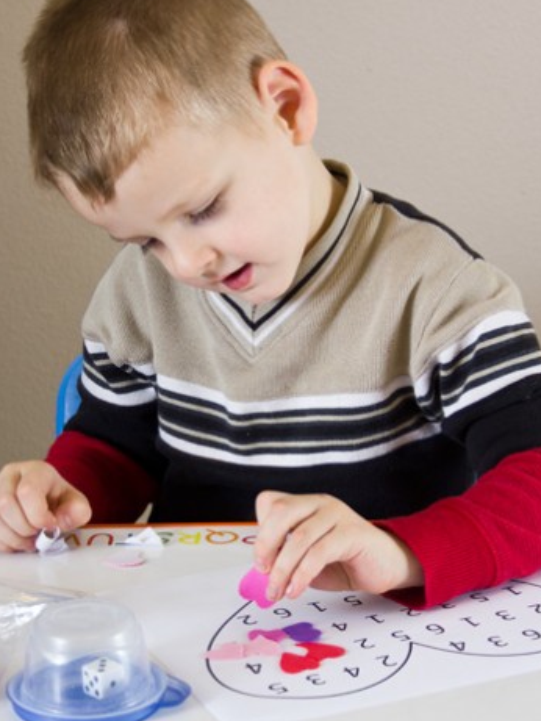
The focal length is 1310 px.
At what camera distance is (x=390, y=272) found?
36.9 inches

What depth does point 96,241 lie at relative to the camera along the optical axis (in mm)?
1702

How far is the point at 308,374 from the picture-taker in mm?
972

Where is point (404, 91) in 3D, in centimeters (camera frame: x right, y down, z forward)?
(17, -35, 168)

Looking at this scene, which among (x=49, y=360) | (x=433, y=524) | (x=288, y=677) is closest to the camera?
(x=288, y=677)

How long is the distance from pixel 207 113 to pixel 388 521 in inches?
10.6

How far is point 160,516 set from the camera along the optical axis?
1.09 metres

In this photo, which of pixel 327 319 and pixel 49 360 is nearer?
pixel 327 319

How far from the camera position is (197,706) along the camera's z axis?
2.00 feet

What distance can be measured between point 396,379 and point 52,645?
41 cm

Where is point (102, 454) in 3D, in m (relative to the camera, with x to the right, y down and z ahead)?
(-0.14, 0.08, 1.08)

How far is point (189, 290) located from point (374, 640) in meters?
0.42

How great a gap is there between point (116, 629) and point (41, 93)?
0.37 metres

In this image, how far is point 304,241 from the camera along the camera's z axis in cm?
90

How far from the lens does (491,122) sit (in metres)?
1.70

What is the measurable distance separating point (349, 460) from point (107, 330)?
0.23 meters

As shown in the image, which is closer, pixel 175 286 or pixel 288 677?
pixel 288 677

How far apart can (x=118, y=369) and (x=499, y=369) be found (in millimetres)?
350

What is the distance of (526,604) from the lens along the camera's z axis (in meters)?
0.73

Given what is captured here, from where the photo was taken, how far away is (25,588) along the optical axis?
2.49ft

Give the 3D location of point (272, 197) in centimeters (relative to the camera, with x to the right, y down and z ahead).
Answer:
(0, -10, 84)

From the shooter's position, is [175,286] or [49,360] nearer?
[175,286]

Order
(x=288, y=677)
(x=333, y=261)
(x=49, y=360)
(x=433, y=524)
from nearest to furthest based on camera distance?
(x=288, y=677) < (x=433, y=524) < (x=333, y=261) < (x=49, y=360)
